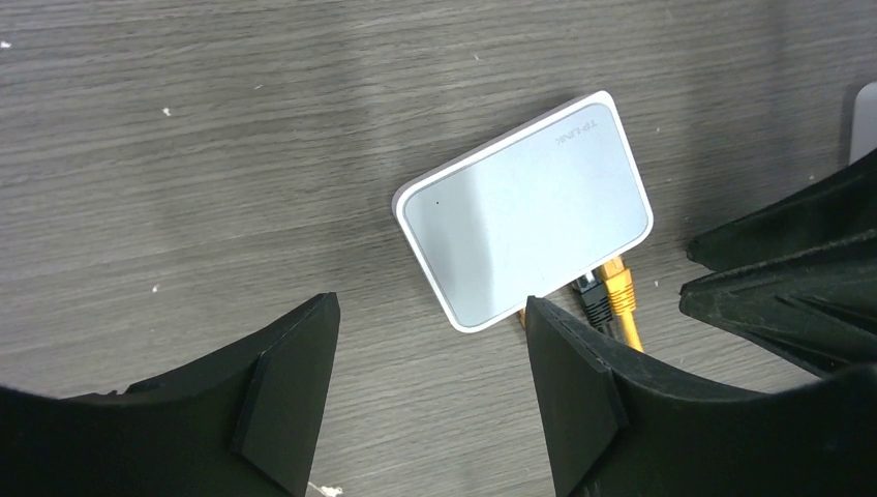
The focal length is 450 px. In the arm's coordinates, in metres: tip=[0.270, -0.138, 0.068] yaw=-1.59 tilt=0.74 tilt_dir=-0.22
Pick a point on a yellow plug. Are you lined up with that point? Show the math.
Yellow plug: at (616, 276)
Spot straight below the gripper: (406, 269)
Offset right in the image ≈ 0.098 m
Offset up in the image ≈ -0.004 m
Image right, in the arm's axes = (cos(yaw), sin(yaw)) = (cos(-1.59), sin(-1.59)) = (-0.019, -1.000)
Image up, in the arm's axes = (-sin(yaw), cos(yaw)) = (1.000, -0.019)
Move = offset right × image right + offset up × image up = 0.098 × (-0.019, -1.000) + (-0.004) × (1.000, -0.019) = (-0.006, -0.098) m
New position = tip + move = (0.270, -0.138) + (-0.006, -0.098) = (0.264, -0.236) m
Length of the move = √((-0.006)² + (-0.098)²) = 0.098 m
Lined up (within 0.02 m)? 0.098 ≥ 0.02, so no
